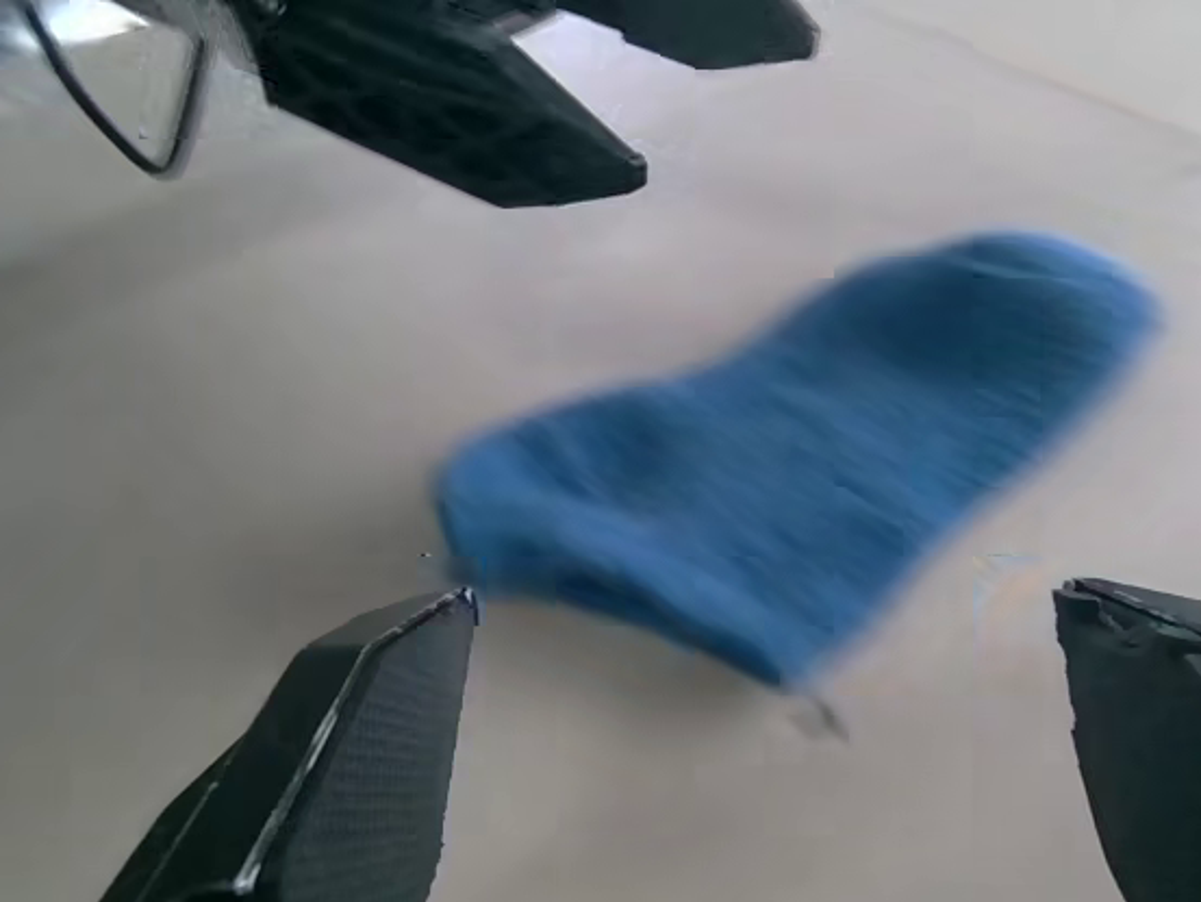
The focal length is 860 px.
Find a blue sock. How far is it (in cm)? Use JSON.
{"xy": [741, 505], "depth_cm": 19.0}
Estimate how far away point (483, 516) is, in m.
0.191
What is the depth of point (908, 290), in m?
0.219
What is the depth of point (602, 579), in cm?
17.6
